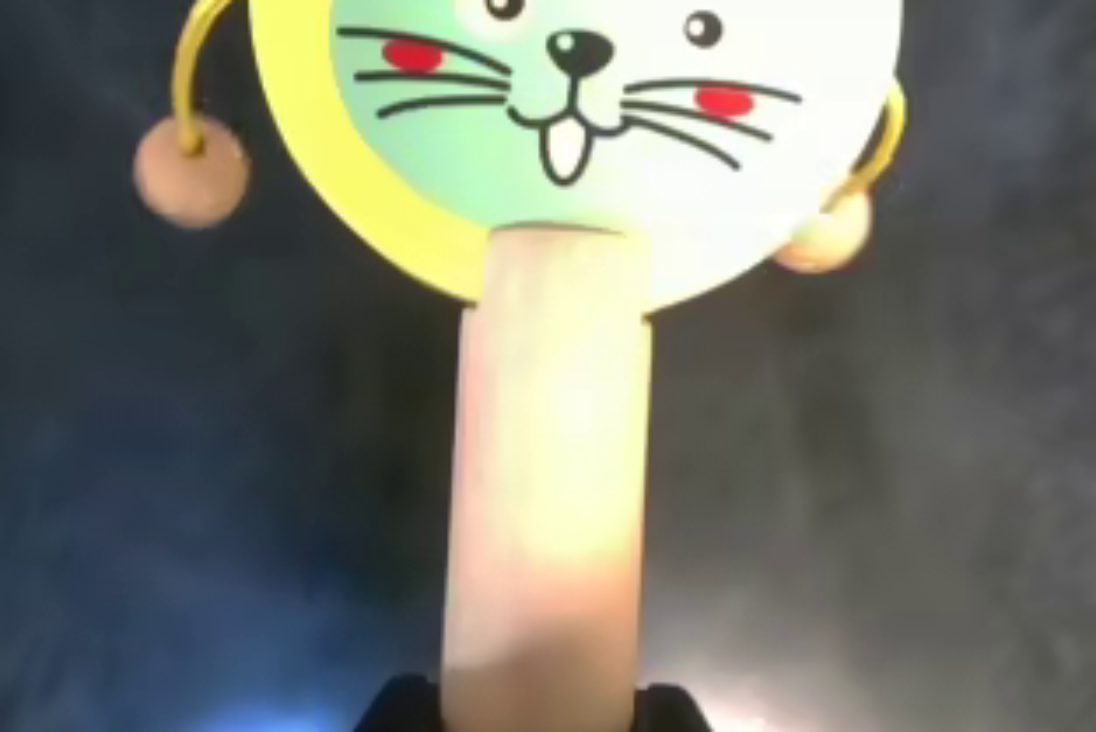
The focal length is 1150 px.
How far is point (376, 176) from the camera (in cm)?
9.0
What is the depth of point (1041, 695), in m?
0.248
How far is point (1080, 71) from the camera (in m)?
0.265
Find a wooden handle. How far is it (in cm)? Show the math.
Position in the image: (551, 429)
Endpoints: (449, 595), (638, 605)
Size in the image = sqrt((638 - 449)**2 + (605 - 595)**2) = 189 px
Real size ~ 1.5 cm
Depth = focal length * real size / size in the image = 1150 * 1.5 / 189 = 9.1 cm
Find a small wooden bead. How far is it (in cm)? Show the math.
Position in the image: (194, 183)
Endpoints: (141, 145), (242, 195)
Size in the image = sqrt((242 - 141)**2 + (195 - 145)**2) = 113 px
Real size ~ 2.2 cm
Depth = focal length * real size / size in the image = 1150 * 2.2 / 113 = 22.4 cm
